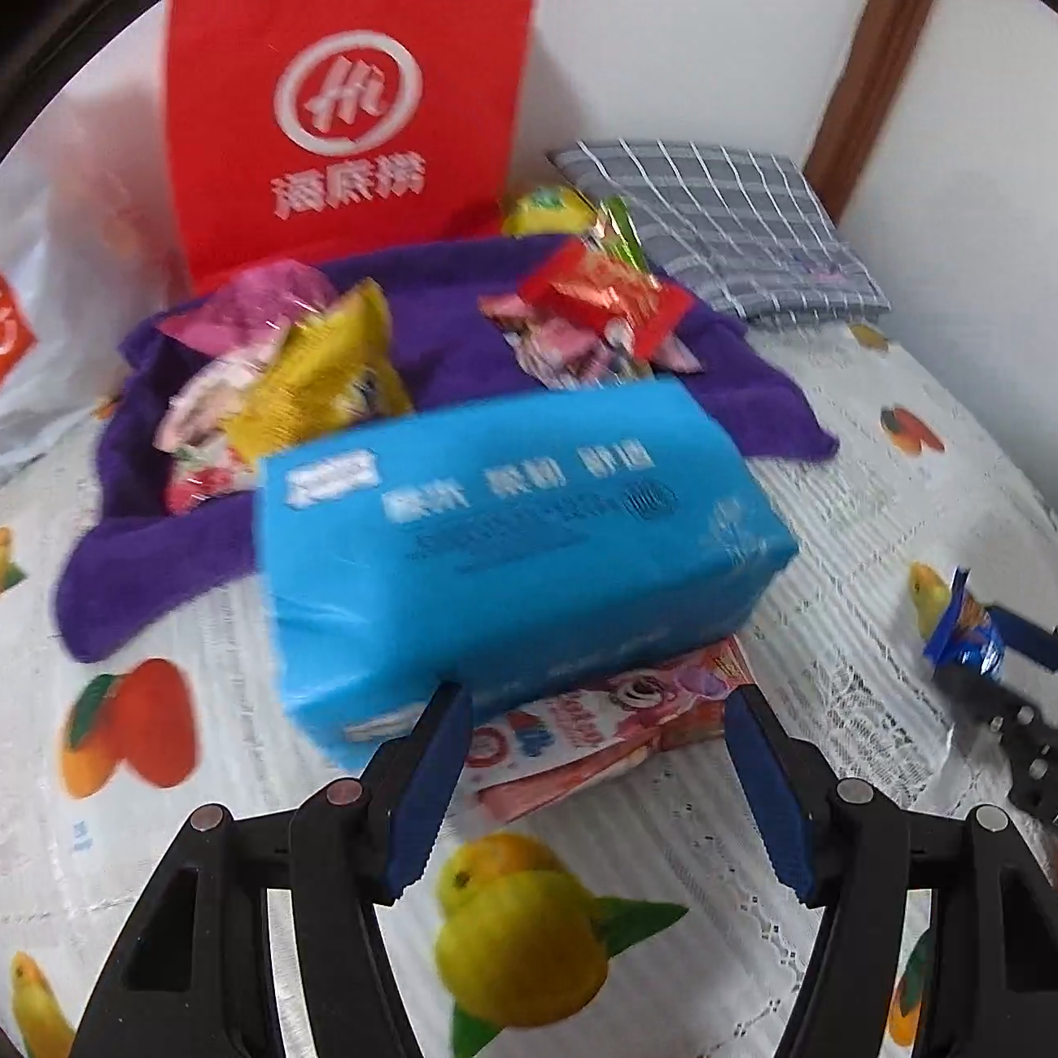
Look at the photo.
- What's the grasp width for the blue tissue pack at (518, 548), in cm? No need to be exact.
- About 9 cm.
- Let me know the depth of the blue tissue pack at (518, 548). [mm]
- Depth: 123 mm.
